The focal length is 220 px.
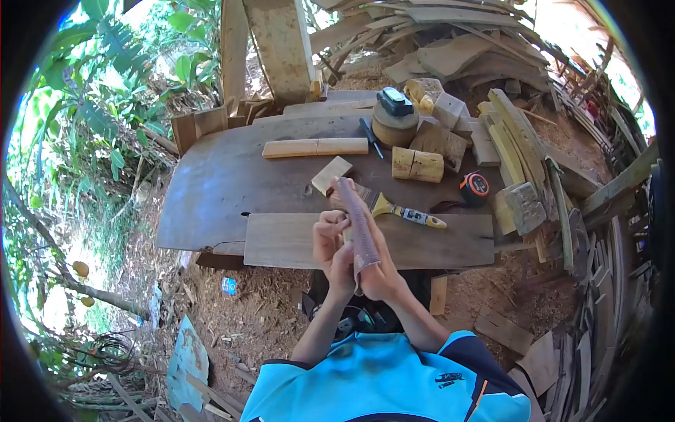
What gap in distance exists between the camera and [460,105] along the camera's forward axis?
0.391 metres

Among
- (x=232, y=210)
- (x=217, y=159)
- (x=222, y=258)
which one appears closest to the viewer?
(x=232, y=210)

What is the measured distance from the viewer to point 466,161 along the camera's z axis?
426 mm

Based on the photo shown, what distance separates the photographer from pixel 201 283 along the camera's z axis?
150.7 centimetres

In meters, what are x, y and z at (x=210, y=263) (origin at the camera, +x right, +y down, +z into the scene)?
(-0.545, 0.211, 0.820)

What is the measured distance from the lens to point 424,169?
1.276 ft

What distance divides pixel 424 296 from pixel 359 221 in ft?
1.574

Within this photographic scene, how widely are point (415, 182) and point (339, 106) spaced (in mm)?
331

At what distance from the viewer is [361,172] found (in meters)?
0.444

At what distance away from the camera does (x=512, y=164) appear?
360 millimetres

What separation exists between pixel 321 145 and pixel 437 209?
0.282m

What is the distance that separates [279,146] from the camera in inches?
18.67

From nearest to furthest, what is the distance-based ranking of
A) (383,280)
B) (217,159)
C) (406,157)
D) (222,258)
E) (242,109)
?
(383,280), (406,157), (217,159), (242,109), (222,258)

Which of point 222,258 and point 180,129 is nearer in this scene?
point 180,129

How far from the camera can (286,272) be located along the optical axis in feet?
3.742

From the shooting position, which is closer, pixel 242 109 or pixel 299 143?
pixel 299 143

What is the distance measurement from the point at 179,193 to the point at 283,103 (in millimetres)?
524

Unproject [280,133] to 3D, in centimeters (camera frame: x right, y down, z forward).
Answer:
(-13.9, -20.6, 51.1)

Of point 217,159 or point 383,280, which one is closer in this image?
point 383,280

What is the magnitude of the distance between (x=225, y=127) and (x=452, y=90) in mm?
2022

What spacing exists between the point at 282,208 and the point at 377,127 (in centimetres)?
26.4

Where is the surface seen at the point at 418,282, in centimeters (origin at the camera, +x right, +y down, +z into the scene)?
(23.1, 18.7, 54.9)

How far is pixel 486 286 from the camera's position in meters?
0.983
